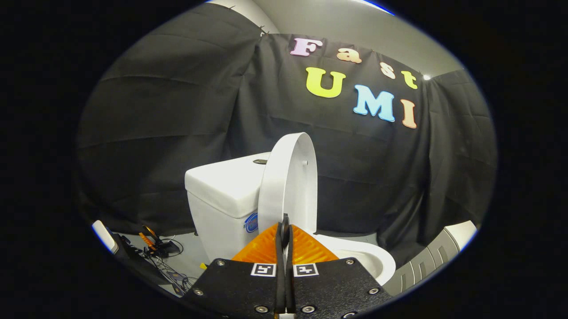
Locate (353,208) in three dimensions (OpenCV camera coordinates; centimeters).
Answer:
(50.6, 38.3, 101.7)

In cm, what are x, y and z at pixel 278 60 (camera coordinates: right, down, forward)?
(-8.2, -103.9, 93.9)

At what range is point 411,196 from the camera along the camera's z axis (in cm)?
86.9

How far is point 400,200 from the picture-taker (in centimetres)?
94.4

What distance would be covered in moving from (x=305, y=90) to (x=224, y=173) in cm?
107.6

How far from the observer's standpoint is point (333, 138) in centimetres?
99.4

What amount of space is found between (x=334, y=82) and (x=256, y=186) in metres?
1.205

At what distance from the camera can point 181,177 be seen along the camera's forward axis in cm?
70.1

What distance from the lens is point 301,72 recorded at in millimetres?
975

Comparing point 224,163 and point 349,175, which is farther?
point 349,175

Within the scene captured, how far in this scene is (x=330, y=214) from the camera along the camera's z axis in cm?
104.1

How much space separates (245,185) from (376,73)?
1485 millimetres

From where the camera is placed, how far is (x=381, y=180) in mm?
965

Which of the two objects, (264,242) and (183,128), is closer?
(264,242)

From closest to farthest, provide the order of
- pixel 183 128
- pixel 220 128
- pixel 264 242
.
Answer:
pixel 264 242, pixel 183 128, pixel 220 128

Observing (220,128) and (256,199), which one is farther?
(220,128)

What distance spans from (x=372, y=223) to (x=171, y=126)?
1691 mm

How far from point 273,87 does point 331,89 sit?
0.458 meters

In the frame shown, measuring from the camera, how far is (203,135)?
2.615 ft

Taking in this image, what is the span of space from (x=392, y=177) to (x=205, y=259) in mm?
1448

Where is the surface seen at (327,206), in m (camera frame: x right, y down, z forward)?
(0.295, 0.359, 1.035)

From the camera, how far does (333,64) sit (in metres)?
0.942

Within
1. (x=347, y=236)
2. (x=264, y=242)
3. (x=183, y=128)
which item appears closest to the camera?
(x=264, y=242)
